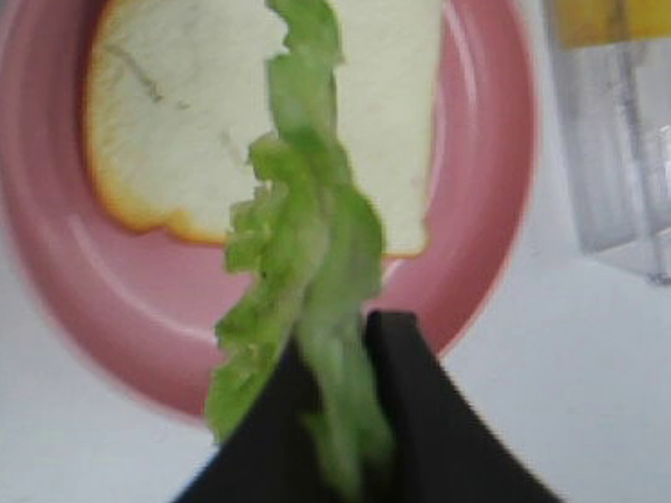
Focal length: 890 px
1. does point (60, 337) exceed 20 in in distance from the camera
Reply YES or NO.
NO
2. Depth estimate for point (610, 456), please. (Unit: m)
0.437 m
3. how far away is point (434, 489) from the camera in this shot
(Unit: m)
0.079 m
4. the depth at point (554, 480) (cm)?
42.3 cm
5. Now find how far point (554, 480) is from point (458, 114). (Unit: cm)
17.7 cm
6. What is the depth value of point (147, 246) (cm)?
31.8 cm
